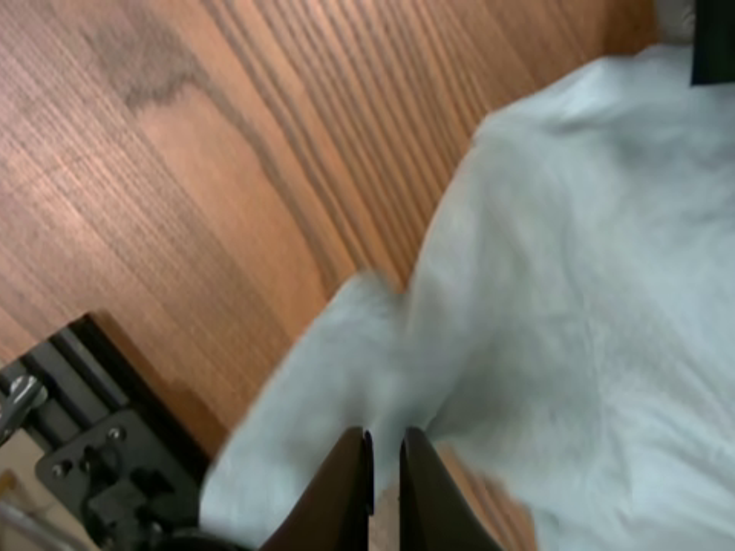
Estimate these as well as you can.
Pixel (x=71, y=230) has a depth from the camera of 26.4 centimeters.
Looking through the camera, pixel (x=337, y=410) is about 27.2 centimeters away.
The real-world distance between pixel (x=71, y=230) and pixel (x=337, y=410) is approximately 16.9 centimeters.
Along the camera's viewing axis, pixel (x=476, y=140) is 24.8 centimeters out.
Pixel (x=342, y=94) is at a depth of 24.4 centimeters.
